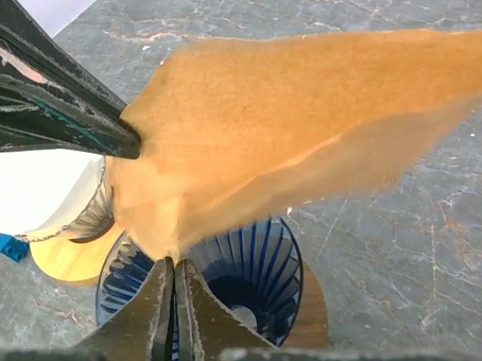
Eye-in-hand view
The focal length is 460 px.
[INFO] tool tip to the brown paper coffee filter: 0.06m.
